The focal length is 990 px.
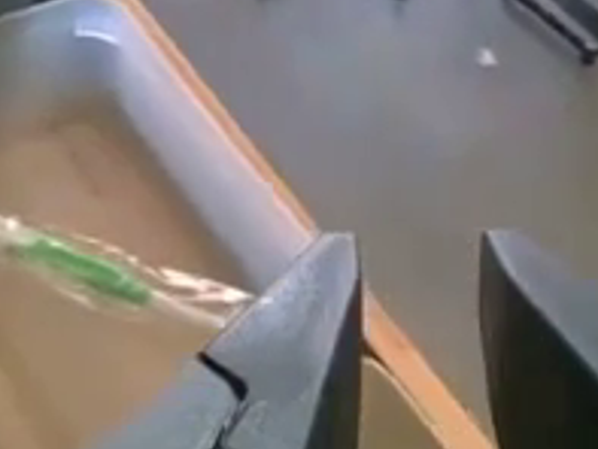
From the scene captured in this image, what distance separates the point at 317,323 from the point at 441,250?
4.824 feet

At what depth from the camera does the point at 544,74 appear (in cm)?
182.0

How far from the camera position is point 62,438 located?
0.35 meters

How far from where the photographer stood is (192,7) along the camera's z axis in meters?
1.79

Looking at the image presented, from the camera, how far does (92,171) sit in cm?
42.5

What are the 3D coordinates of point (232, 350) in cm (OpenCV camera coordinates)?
(-0.5, 0.9, 7.6)

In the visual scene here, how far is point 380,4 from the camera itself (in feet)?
6.15

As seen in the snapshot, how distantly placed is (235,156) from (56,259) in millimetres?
78

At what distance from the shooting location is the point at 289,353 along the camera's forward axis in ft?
0.25

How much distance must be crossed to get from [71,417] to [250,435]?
1.005 ft

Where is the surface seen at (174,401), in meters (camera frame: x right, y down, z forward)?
(-0.008, 0.012, 0.069)

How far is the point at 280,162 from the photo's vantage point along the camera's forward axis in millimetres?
1597

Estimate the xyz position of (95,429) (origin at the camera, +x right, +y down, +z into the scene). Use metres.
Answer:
(-0.070, 0.070, 0.354)

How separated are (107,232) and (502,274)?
328mm

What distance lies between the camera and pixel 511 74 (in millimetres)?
1805

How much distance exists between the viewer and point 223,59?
172.2 cm

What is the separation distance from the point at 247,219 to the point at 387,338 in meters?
0.07

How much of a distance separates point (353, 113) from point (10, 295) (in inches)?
52.63
